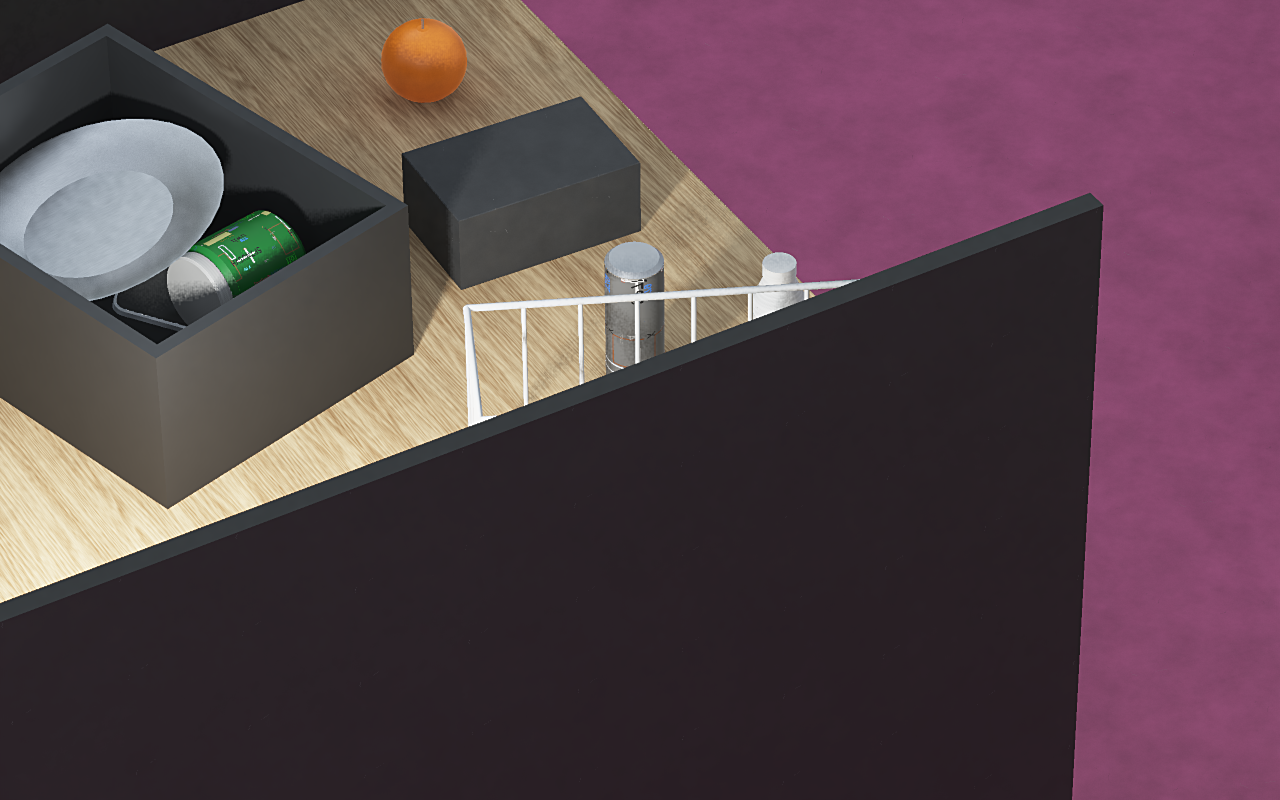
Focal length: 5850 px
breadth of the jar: 6 cm
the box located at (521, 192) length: 22 cm
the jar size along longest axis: 12 cm
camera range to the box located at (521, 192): 534 cm
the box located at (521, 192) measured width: 14 cm
